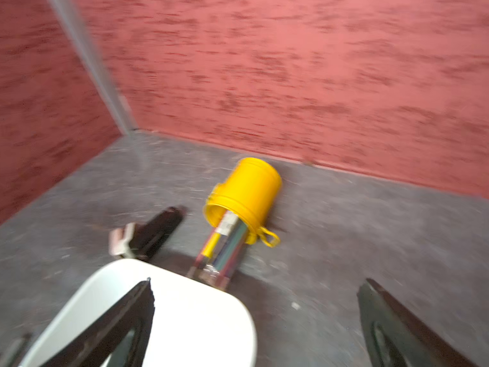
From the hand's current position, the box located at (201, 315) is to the left.
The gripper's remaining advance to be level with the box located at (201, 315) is 130 millimeters.
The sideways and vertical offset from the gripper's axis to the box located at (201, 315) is 75 millimeters left and 225 millimeters down.
